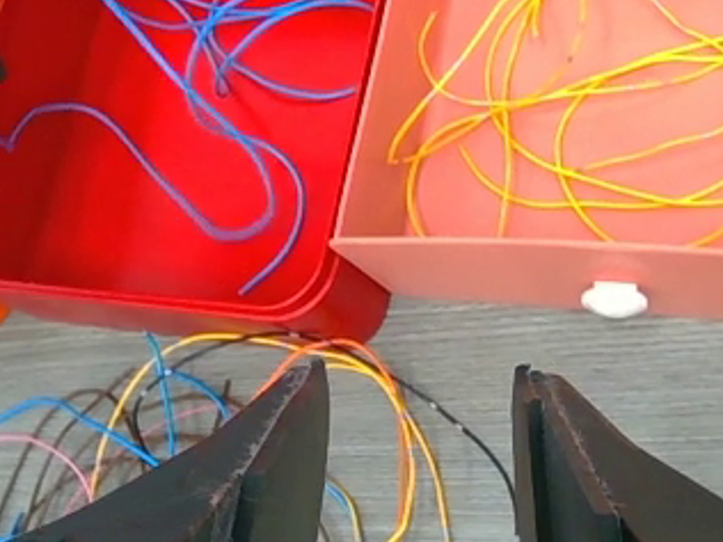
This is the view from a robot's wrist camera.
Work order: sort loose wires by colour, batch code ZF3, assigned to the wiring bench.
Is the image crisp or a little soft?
A little soft
I need the depth offset of the red tray at (69, 200) relative to point (577, 355), please. I need it in inches.
4.3 inches.
Report the depth value at the salmon tray at (664, 257). I need it in inches.
10.1 inches.
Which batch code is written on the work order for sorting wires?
ZF3
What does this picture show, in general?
A gripper's dark fingers are above a grey wood-grain surface with loose wires of several colours, beside a red container of blue wires and a salmon-pink one of yellow wires.
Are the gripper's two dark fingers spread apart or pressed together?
The two fingers are spread apart.
